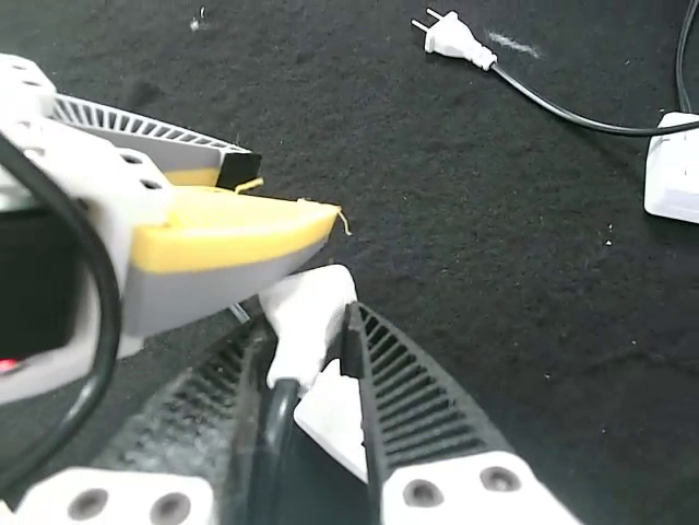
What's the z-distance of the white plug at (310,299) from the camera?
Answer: 123 millimeters.
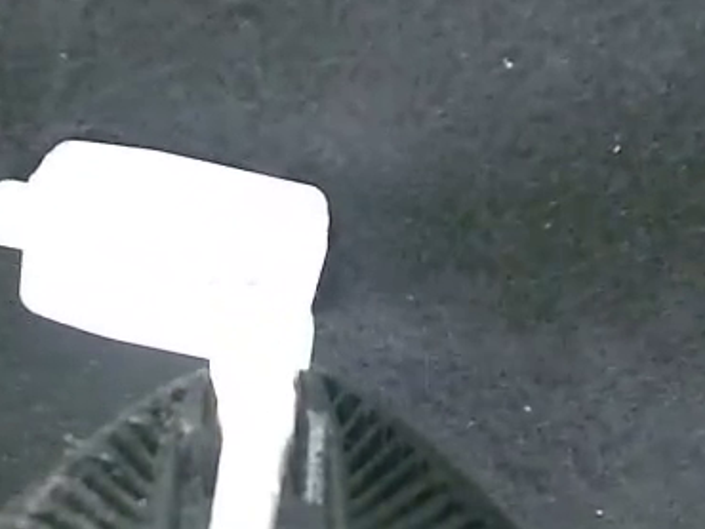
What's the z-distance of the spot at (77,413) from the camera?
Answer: 178 millimeters.
